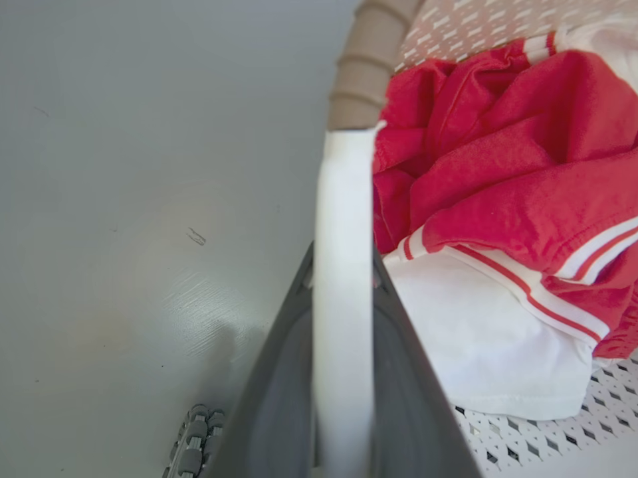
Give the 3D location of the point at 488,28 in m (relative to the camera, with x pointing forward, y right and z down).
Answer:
(0.130, 0.071, -0.089)

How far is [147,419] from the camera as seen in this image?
0.223 meters

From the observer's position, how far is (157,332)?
0.688ft

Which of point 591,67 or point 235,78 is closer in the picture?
point 591,67

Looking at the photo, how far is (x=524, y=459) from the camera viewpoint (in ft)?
0.501

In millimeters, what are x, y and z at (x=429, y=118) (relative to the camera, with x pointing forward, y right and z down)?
(154, 53, -59)

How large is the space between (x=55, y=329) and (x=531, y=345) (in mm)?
274

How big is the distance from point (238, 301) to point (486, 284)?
14.5cm

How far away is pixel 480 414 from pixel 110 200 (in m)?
0.242

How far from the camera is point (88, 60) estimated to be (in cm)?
17.8

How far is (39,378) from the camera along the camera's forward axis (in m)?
0.209

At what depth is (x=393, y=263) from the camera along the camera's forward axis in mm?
162

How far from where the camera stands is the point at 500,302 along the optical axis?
0.504 feet

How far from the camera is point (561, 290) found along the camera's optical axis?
0.152m

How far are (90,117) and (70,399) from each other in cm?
18.1

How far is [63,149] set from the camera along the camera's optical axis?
184 mm

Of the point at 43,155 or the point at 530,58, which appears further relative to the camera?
the point at 43,155

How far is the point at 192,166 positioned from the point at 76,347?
0.137m

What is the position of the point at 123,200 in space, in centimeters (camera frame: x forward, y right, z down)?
(19.2, -11.5, -2.3)

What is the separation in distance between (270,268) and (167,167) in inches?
3.36

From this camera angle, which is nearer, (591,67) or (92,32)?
(591,67)
